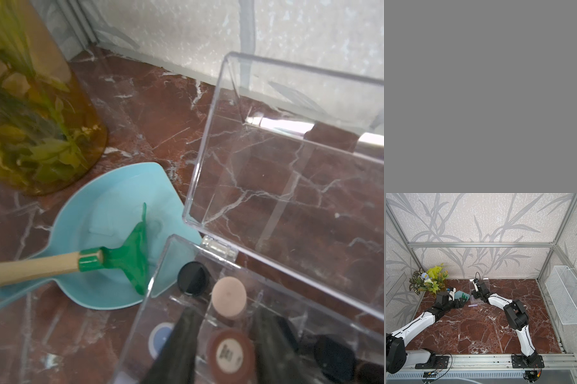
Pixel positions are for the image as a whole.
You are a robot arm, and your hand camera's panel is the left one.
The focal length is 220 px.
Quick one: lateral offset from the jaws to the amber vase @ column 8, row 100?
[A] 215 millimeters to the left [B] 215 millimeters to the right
[A]
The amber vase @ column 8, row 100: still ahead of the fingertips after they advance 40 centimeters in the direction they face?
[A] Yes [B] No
[B]
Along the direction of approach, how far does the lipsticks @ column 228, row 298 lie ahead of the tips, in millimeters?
16 millimeters
